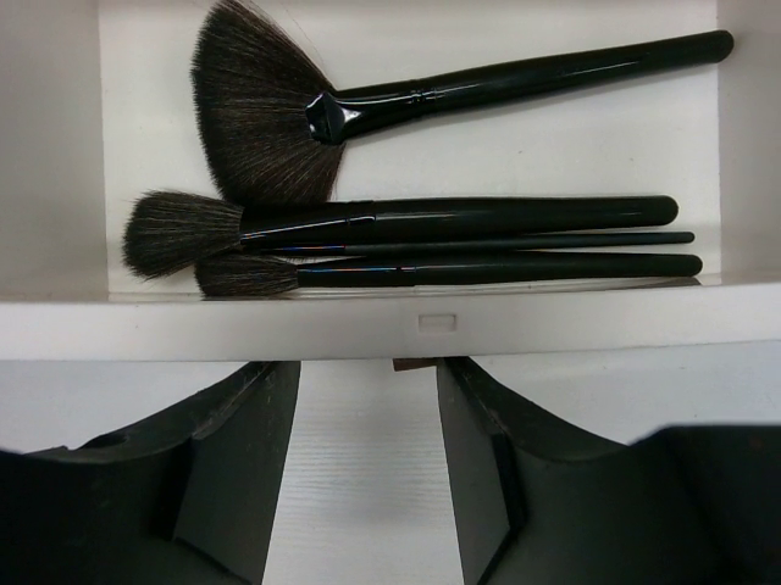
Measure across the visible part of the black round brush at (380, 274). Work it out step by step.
Physical size ≈ 18.2 cm
Edge pixels: (195, 275), (697, 273)
Apparent size = √((697 - 195)² + (275 - 273)²) = 502 px
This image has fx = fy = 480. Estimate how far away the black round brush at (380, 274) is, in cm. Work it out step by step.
Distance from the camera = focal length × physical size / apparent size = 480 × 18.2 / 502 = 17.4 cm
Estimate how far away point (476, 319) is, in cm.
10.8
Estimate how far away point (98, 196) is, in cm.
16.7
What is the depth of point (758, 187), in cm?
15.3
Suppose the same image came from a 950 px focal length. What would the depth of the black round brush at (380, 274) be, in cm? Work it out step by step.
Distance from the camera = focal length × physical size / apparent size = 950 × 18.2 / 502 = 34.4 cm
